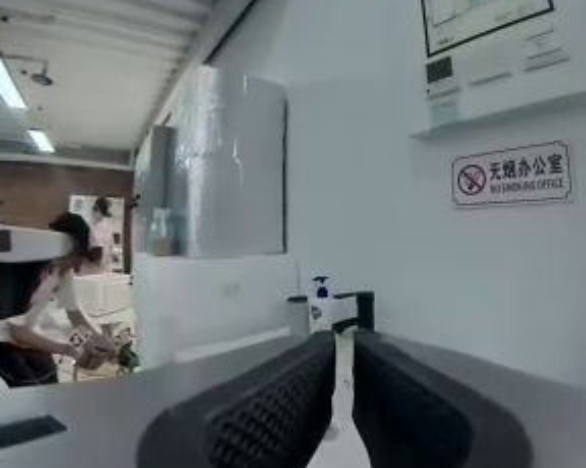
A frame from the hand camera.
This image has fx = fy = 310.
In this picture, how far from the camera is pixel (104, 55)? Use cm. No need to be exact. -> Maybe 234 cm.
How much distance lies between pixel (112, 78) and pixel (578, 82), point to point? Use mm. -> They're about 3642 mm apart.
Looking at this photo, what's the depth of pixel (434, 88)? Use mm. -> Estimated at 580 mm.
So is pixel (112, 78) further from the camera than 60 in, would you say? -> yes
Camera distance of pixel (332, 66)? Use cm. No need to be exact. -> The camera is 93 cm from pixel (332, 66).
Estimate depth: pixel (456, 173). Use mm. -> Roughly 604 mm.
